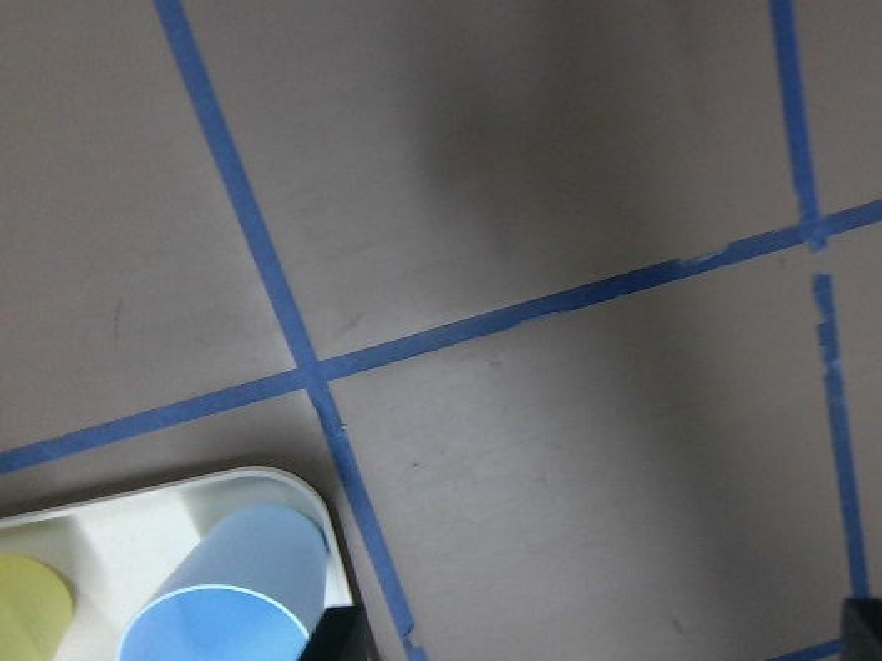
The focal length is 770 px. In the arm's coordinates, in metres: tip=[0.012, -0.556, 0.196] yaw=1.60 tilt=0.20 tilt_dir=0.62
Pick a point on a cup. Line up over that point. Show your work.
Cup: at (212, 646)
Where the gripper would land: (517, 342)
Error right in the picture ~ -0.145 m
Error up in the picture ~ -0.126 m
Picture right, in the arm's axes = (cos(yaw), sin(yaw)) = (cos(1.60), sin(1.60)) = (-0.029, 1.000)
Picture up, in the arm's axes = (-sin(yaw), cos(yaw)) = (-1.000, -0.029)
Move = error right * picture right + error up * picture up = -0.145 * (-0.029, 1.000) + (-0.126) * (-1.000, -0.029) = (0.130, -0.141) m
Goal = tip + move = (0.012, -0.556) + (0.130, -0.141) = (0.142, -0.697) m
Distance to move = sqrt(0.130**2 + (-0.141)**2) = 0.192 m
Lined up already (within 0.02 m)? 0.192 >= 0.02, so no
